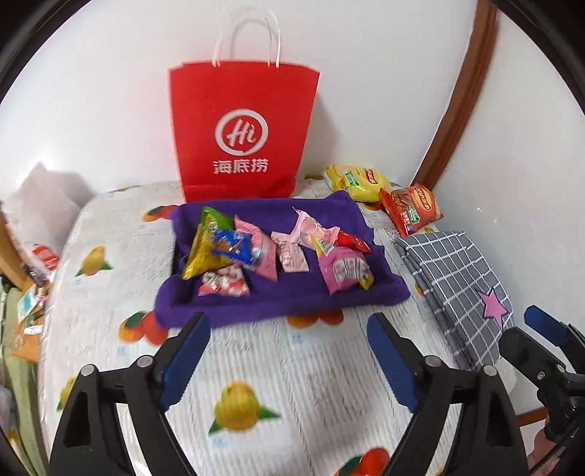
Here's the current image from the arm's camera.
Q: After rotating the image 180 degrees, is the blue snack packet located at column 230, row 243 on the right or left of the yellow packet located at column 362, row 184?
Options: left | right
A: right
Q: Suppose the picture is mirrored left-to-right. Is the yellow packet located at column 362, row 184 then to the right or left of the blue snack packet located at column 230, row 243?
Options: left | right
A: left
Q: Suppose you list the objects from nearest to farthest relative to the camera. Is the blue snack packet located at column 230, row 243 listed later than the yellow packet located at column 362, row 184?
Options: no | yes
A: no
